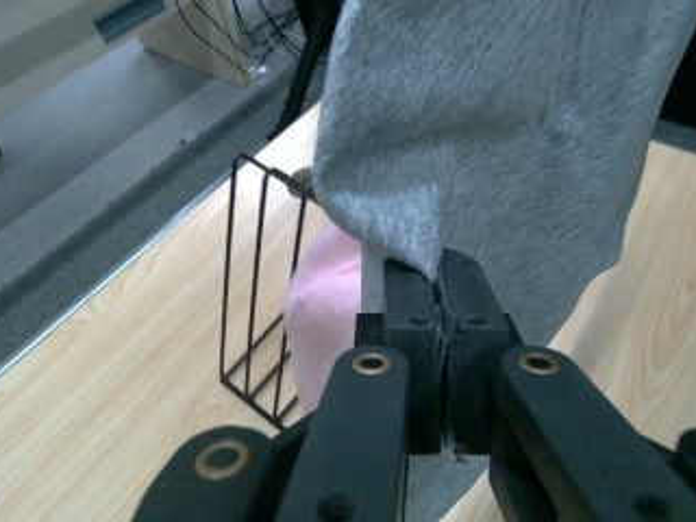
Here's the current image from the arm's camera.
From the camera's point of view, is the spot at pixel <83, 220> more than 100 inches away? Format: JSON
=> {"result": false}
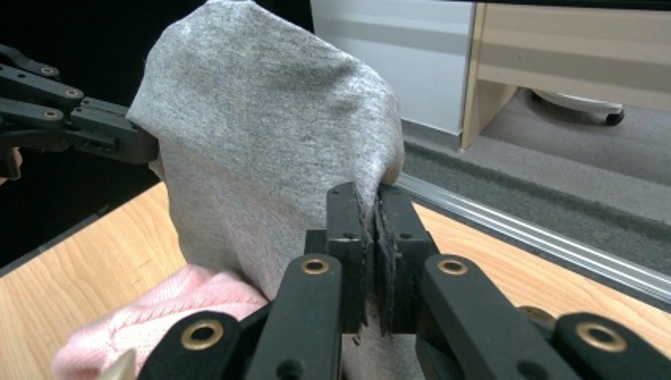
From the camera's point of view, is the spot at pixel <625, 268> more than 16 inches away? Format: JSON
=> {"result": true}
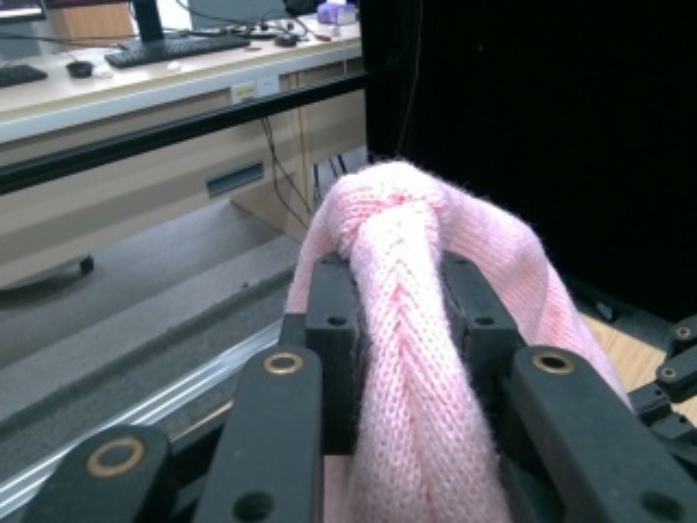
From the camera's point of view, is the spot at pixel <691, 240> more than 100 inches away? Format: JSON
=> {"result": false}
